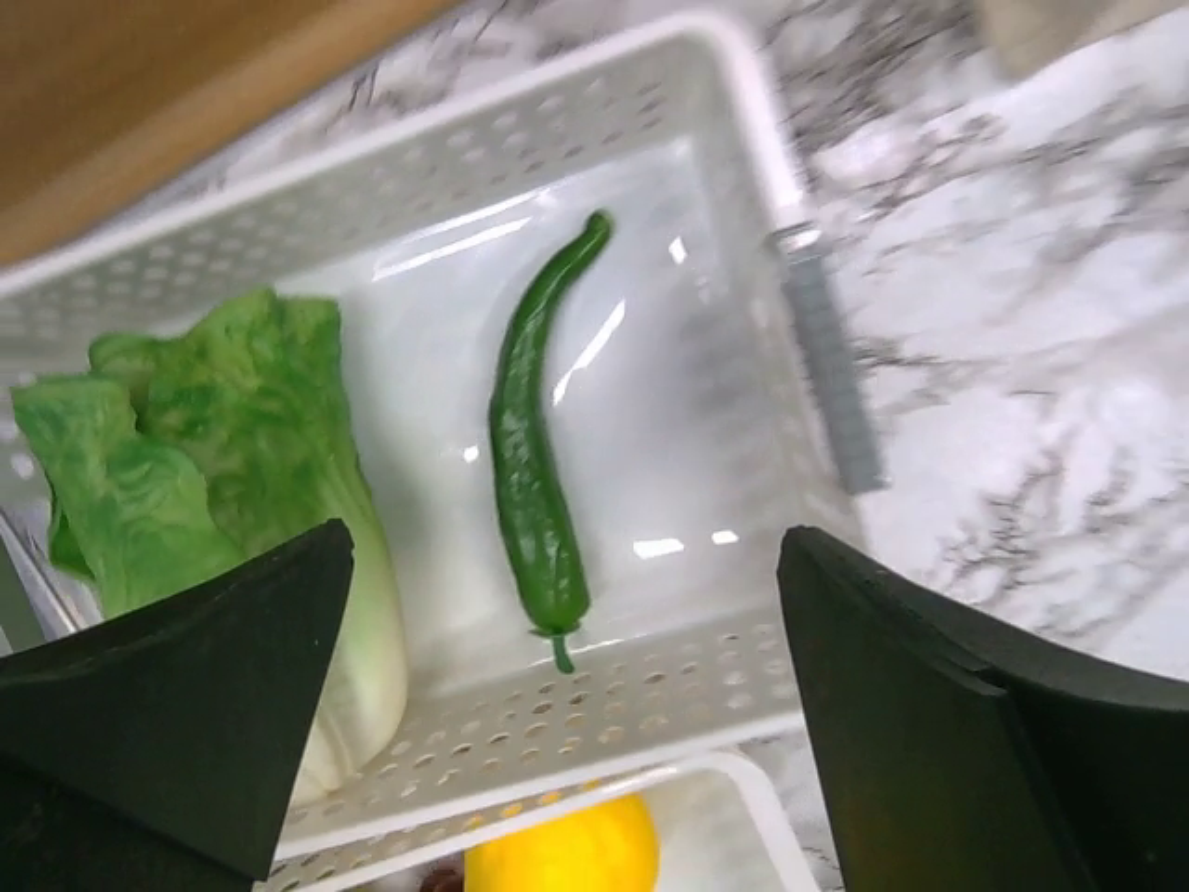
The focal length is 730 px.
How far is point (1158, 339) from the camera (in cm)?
27.7
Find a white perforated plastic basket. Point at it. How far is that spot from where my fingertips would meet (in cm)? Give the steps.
Where the fingertips would meet: pixel (568, 546), depth: about 14.9 cm
White perforated plastic basket: pixel (428, 222), depth: about 28.3 cm
Ahead = object depth - fingertip depth = 28.3 - 14.9 = 13.4 cm
Right of the fingertips: about -6.0 cm
Down from the fingertips: about -10.9 cm
Total distance = sqrt(ahead^2 + right^2 + down^2) = sqrt(13.4^2 + (-6.0)^2 + (-10.9)^2) = 18.3 cm
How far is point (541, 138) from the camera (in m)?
0.240
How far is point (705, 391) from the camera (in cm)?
29.1
